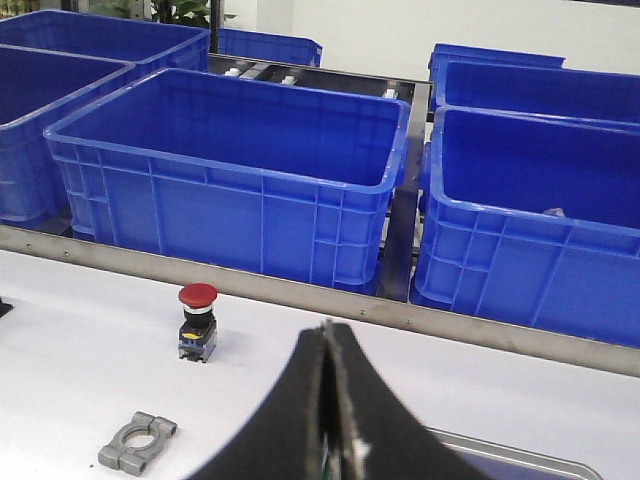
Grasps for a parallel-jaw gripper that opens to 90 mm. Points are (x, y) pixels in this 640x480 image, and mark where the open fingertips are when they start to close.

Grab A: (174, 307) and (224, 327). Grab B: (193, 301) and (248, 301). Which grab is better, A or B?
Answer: A

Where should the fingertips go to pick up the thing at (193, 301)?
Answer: [[168, 320], [227, 317]]

